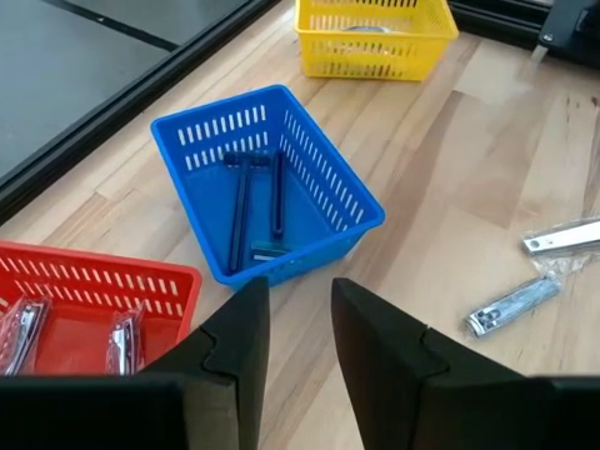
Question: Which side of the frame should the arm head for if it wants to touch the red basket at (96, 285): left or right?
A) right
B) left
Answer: B

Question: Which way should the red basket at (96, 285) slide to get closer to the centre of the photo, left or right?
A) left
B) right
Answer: B

